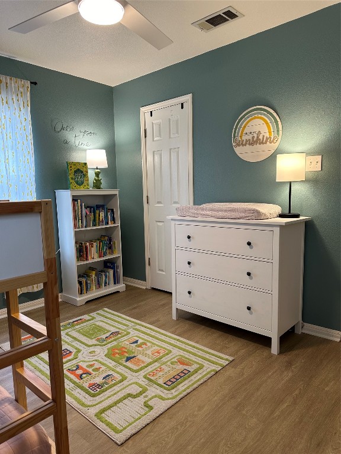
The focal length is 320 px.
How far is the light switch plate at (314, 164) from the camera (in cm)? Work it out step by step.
Edges: (313, 155), (313, 171)
Actual size ≈ 13.0 cm
Size in the image = 171 − 155 = 16 px
Depth = focal length × actual size ÷ size in the image = 320 × 13.0 ÷ 16 = 260.0 cm
